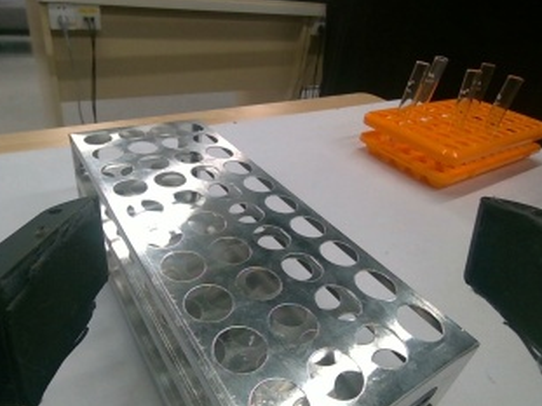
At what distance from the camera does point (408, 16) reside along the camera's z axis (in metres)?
1.288

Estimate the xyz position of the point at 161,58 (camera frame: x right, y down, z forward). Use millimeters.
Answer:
(-453, -595, 1520)

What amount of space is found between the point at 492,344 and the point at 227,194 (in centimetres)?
19.3

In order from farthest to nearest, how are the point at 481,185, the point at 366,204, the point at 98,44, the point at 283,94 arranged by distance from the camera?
the point at 283,94, the point at 98,44, the point at 481,185, the point at 366,204

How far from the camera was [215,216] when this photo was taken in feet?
0.642

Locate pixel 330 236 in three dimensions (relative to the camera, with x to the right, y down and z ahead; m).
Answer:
(0.030, 0.017, 0.197)

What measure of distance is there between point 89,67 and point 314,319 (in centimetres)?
152.9

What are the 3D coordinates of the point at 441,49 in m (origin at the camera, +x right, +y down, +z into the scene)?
(0.537, -0.485, 1.227)

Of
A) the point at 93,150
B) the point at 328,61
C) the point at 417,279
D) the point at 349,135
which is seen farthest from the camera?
the point at 328,61

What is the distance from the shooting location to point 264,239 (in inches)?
7.36

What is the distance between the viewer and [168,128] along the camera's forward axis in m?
0.282

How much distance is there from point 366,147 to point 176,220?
0.363 meters

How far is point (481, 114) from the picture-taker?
532mm

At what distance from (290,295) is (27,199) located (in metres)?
0.255

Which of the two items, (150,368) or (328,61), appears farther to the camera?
(328,61)

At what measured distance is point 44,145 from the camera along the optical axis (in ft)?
1.378

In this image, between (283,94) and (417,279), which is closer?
(417,279)

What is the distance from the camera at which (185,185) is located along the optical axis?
21.6 centimetres

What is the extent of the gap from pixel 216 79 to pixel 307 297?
5.527ft

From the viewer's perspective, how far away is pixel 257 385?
0.397ft

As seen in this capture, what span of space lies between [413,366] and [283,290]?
0.181 feet

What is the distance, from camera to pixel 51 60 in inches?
51.49

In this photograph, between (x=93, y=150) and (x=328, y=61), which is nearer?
(x=93, y=150)
